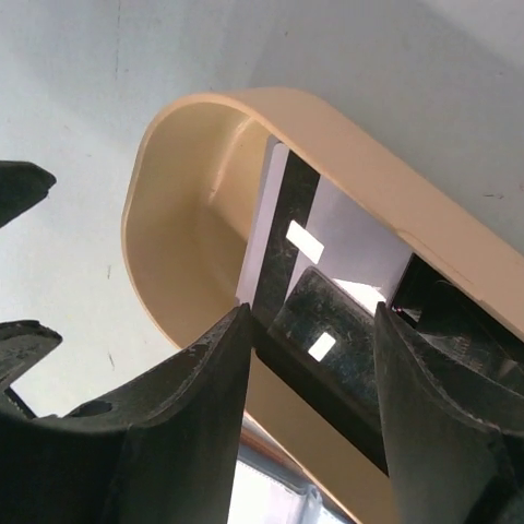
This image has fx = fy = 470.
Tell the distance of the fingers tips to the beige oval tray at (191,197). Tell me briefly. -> The distance separating the beige oval tray at (191,197) from the fingertips is 3.2 in.
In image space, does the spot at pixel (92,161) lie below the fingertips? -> No.
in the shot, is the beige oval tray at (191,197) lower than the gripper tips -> No.
